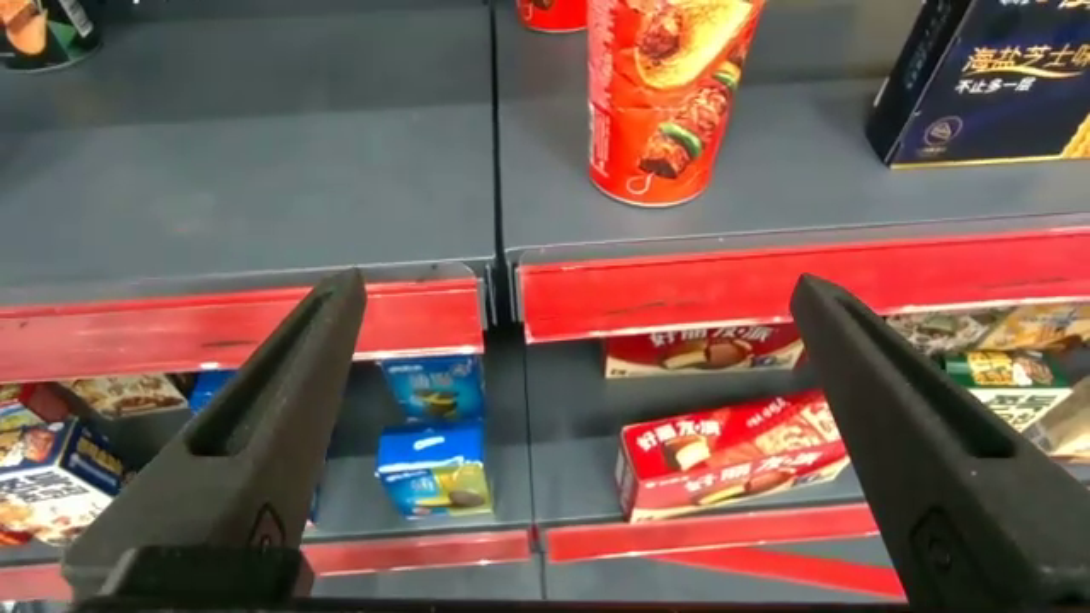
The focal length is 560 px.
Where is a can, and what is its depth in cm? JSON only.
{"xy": [668, 43], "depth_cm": 22.3}
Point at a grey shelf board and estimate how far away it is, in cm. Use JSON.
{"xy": [232, 154], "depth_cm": 33.4}
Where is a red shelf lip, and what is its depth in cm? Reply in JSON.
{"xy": [634, 295], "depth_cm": 27.4}
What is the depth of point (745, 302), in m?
0.28
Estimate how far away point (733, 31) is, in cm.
22.2
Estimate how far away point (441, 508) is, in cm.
56.2
